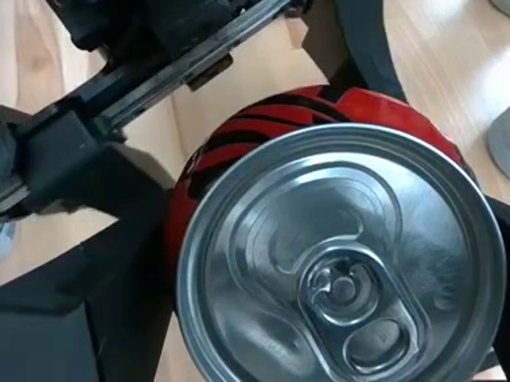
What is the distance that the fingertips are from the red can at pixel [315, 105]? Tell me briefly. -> The red can at pixel [315, 105] sits 34 millimeters from the gripper's fingertips.
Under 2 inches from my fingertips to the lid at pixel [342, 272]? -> Yes
